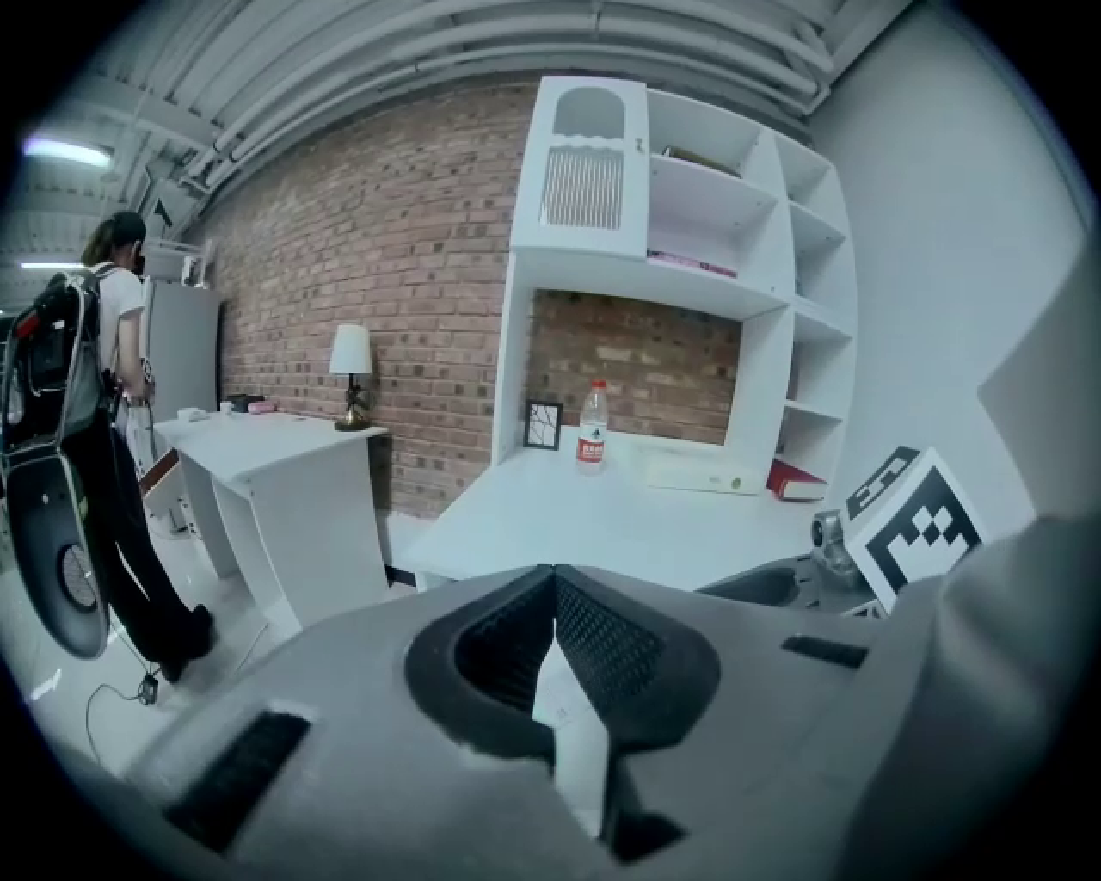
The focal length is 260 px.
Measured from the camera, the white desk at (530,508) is 431 mm away.
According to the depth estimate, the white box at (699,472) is 560 mm from the camera.
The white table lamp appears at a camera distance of 758 mm.
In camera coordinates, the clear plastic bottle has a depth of 584 mm.
